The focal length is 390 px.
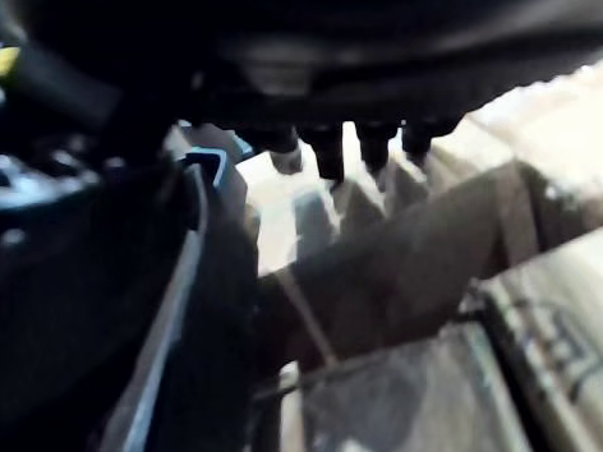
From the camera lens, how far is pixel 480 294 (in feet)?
0.27

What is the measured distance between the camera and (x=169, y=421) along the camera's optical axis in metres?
0.07

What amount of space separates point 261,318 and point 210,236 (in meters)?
0.04

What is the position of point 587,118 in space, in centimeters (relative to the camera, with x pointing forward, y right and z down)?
(11.6, 8.8, -3.3)

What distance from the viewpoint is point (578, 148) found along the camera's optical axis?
0.11m

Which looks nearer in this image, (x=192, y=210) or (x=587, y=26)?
(x=587, y=26)

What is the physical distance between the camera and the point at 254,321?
0.344 ft

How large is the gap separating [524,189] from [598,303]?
3.8cm

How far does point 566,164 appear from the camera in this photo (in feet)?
0.36

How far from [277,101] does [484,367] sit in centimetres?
6.4

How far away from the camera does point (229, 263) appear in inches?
3.54

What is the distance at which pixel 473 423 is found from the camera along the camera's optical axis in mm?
69

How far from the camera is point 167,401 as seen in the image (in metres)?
0.07

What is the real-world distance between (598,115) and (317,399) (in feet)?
0.38

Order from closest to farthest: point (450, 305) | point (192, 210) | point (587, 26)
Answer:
point (587, 26)
point (192, 210)
point (450, 305)

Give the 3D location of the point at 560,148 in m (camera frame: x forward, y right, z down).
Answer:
(0.113, 0.078, -0.023)

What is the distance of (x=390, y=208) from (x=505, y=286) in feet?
0.14

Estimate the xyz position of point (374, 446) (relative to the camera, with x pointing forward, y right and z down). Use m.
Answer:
(0.076, 0.014, 0.043)

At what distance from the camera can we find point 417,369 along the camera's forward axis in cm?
8.3

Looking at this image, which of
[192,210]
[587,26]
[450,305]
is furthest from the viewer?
[450,305]

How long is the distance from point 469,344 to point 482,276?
30 millimetres

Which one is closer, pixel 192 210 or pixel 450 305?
pixel 192 210

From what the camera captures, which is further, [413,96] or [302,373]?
[302,373]
